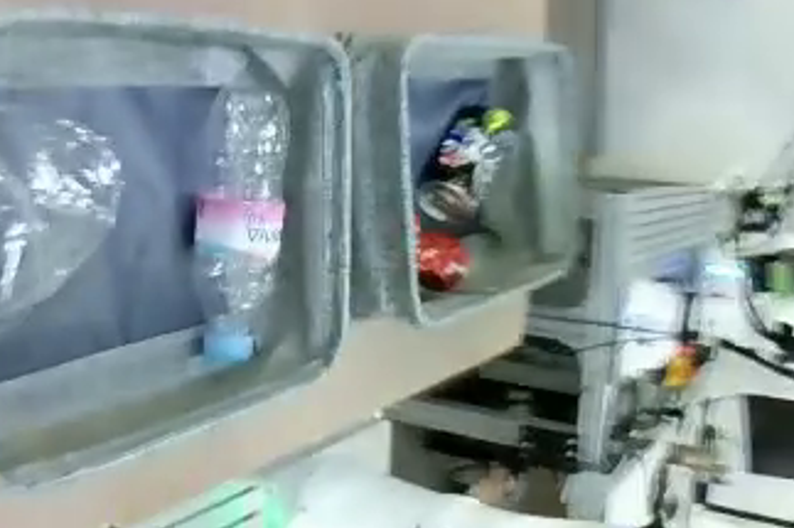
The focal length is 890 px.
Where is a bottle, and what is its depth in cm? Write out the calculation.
Pixel: (242, 202)
Endpoints: (229, 365), (250, 88)
Span in the image = sqrt((250 - 229)**2 + (365 - 88)**2) = 278 px
True span ~ 18.4 cm
Distance = focal length * true span / span in the image = 890 * 18.4 / 278 = 58.9 cm
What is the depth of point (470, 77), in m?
0.812
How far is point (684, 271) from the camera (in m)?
2.157
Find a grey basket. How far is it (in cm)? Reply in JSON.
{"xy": [89, 411], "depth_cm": 50.9}
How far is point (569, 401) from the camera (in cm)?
207.6
